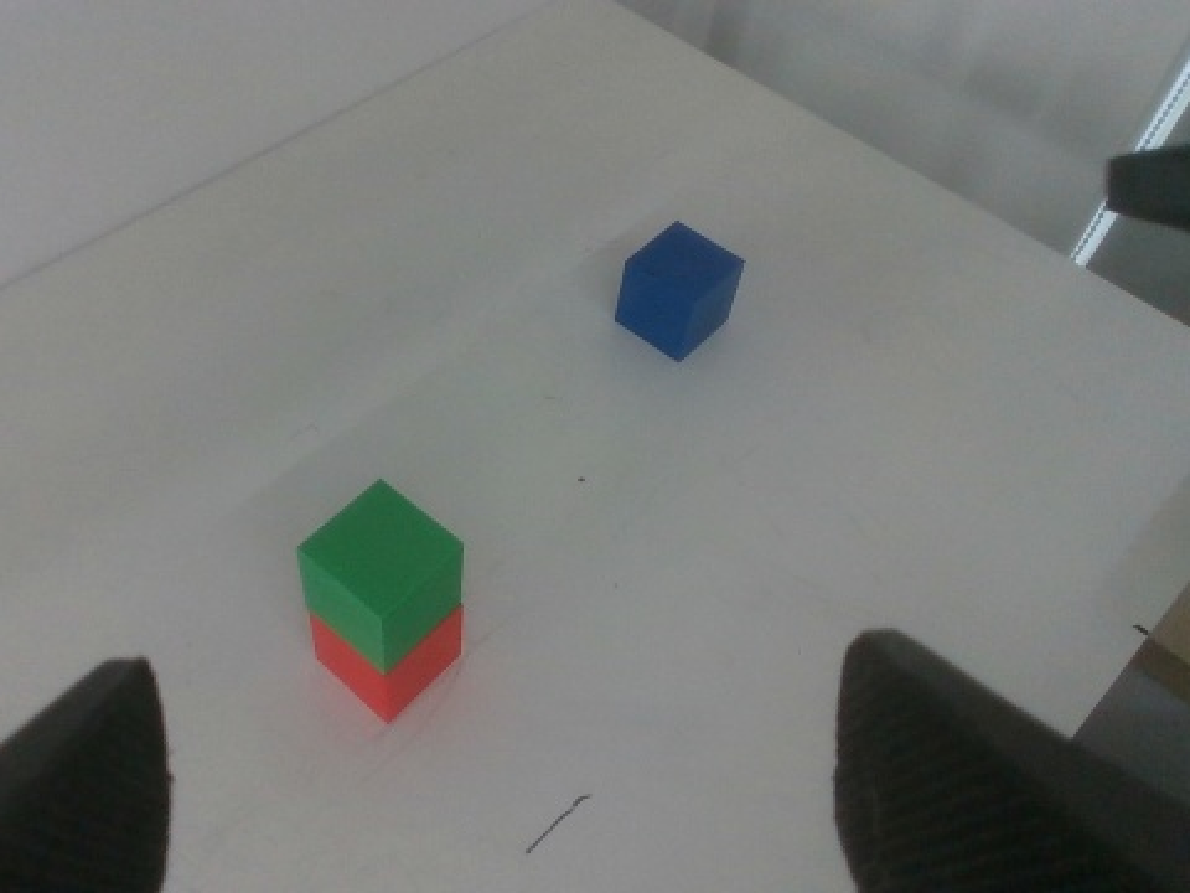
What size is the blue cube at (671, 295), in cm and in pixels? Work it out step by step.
Actual size ≈ 6.8 cm
Opposite edges: (643, 338), (708, 241)
Size in pixels = √((708 - 643)² + (338 - 241)²) = 117 px
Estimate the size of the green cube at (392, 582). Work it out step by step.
Actual size ≈ 6.7 cm
Opposite edges: (326, 523), (437, 622)
Size in pixels = √((437 - 326)² + (622 - 523)²) = 149 px
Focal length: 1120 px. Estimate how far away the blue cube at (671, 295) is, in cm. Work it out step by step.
Depth = focal length · actual size / size in pixels = 1120 · 6.8 / 117 = 65.1 cm
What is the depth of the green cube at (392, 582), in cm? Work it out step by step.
Depth = focal length · actual size / size in pixels = 1120 · 6.7 / 149 = 50.4 cm
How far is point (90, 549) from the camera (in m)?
0.602
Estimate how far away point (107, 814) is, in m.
0.101
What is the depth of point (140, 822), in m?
0.109
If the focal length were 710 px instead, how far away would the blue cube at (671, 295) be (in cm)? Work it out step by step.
Depth = focal length · actual size / size in pixels = 710 · 6.8 / 117 = 41.3 cm
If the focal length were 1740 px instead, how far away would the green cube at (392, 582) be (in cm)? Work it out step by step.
Depth = focal length · actual size / size in pixels = 1740 · 6.7 / 149 = 78.2 cm
